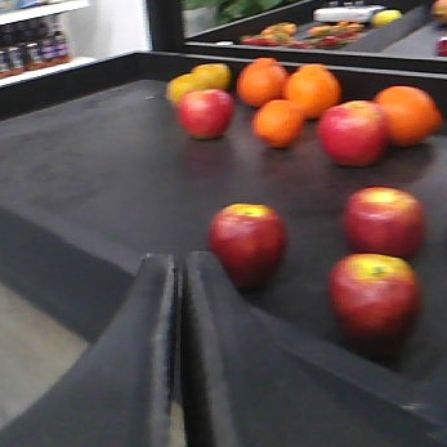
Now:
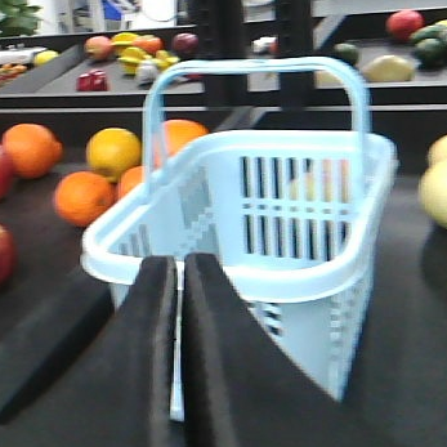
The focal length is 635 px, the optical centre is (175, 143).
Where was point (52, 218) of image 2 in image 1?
[443, 195]
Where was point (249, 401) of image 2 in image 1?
on the gripper
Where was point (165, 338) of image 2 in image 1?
on the gripper
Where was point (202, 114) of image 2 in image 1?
out of view
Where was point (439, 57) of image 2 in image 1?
out of view
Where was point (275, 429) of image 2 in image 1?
on the gripper
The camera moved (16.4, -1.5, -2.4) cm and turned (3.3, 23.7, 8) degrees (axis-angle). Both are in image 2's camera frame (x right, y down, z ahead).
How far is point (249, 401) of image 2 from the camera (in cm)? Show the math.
Same point in image 1: it moves with the camera, so can't triangulate
Estimated depth ≈ 7.1 cm
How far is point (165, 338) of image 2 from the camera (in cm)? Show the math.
Same point in image 1: it moves with the camera, so can't triangulate
Estimated depth ≈ 8.7 cm
